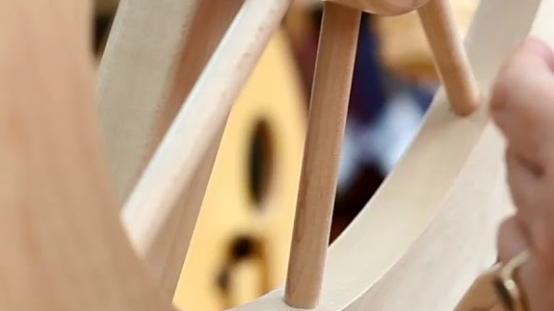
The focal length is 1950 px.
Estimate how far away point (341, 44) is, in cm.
74.3
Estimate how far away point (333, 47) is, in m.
0.743
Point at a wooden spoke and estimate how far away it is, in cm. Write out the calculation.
Location: (322, 153)
Edges: (300, 305), (342, 5)
Span in the image = √((342 - 300)² + (305 - 5)²) = 303 px
True span ≈ 11.5 cm
Depth = focal length · true span / span in the image = 1950 · 11.5 / 303 = 74.0 cm
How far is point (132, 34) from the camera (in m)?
0.736
